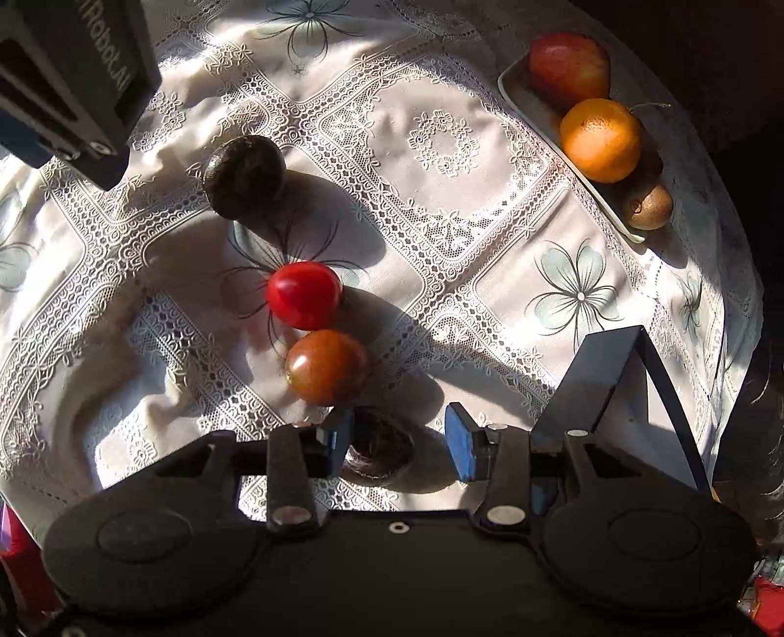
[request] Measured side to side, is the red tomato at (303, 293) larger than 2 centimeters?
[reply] yes
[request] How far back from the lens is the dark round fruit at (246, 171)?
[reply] 14.6 centimeters
